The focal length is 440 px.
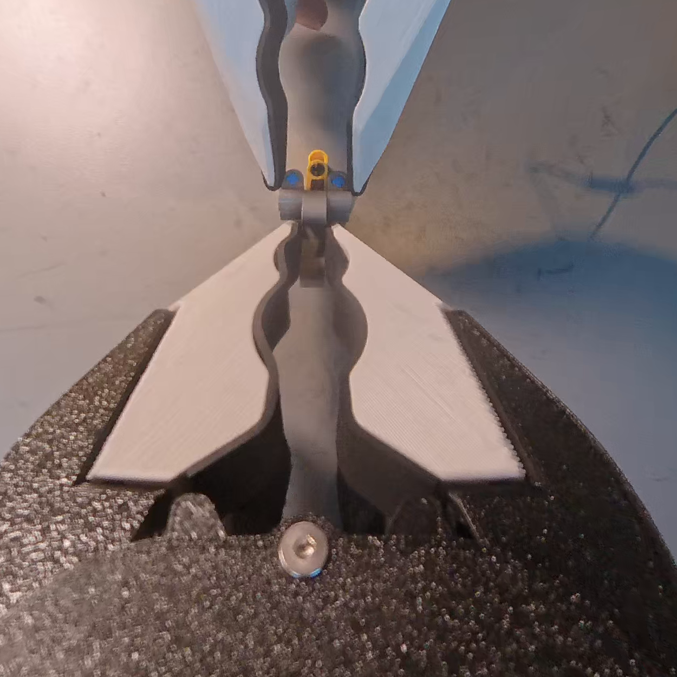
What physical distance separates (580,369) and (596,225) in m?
0.057

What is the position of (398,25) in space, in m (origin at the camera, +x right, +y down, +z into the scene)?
(0.015, -0.083, 0.104)

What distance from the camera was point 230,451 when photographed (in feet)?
0.229

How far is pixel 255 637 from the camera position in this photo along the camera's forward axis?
5.0cm

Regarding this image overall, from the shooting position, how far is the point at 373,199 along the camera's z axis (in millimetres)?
166

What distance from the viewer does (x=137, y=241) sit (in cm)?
15.8

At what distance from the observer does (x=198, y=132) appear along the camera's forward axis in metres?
0.161

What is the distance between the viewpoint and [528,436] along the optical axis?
0.246 ft

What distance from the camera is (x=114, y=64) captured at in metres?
0.159

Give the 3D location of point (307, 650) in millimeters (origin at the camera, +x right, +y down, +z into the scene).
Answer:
(-4, 30, 50)

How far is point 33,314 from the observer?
0.153 m

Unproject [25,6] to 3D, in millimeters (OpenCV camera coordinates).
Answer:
(-133, -141, 157)

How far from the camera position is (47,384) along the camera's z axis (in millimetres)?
153
